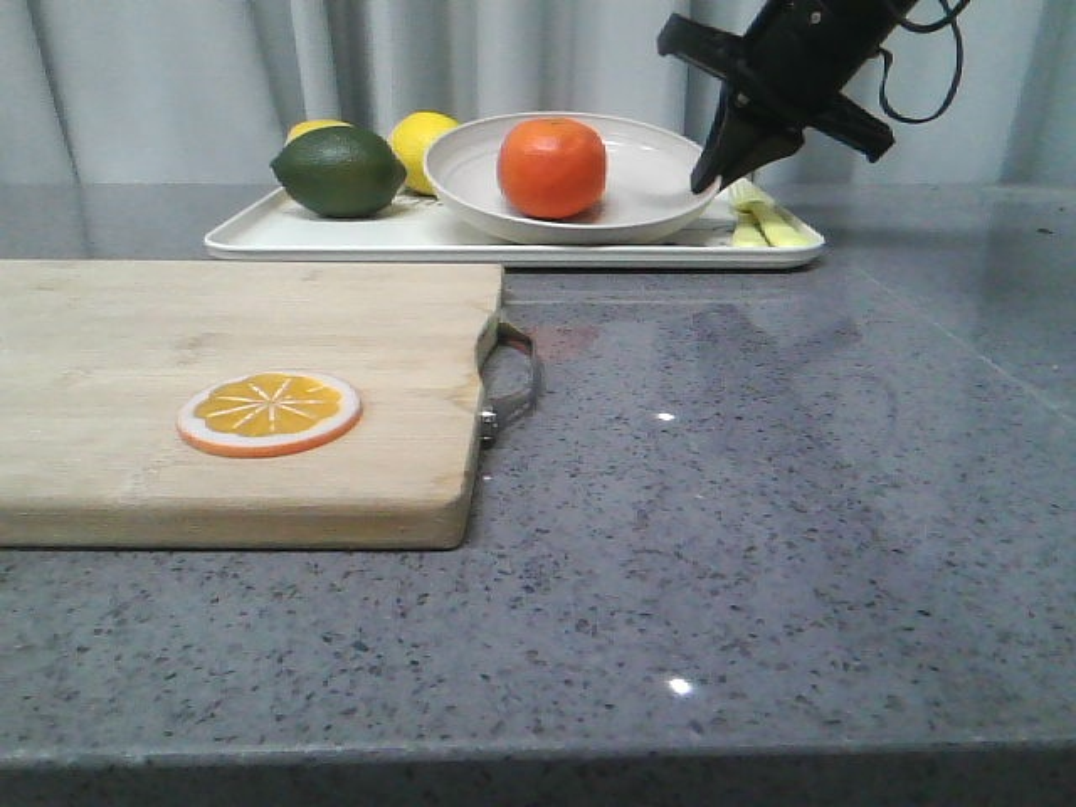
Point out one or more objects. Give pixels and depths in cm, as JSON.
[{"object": "wooden cutting board", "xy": [274, 441], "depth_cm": 24.7}, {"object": "green lime", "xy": [323, 174], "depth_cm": 57.2}]
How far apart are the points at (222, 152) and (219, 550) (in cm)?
60.5
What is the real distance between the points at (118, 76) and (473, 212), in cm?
45.2
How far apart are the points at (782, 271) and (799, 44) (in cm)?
12.6
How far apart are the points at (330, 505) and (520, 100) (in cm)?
58.6
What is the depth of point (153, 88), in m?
0.723
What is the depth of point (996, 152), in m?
0.759
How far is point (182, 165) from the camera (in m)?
0.746
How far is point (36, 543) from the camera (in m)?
0.230
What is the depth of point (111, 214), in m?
0.767
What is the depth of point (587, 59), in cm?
75.3
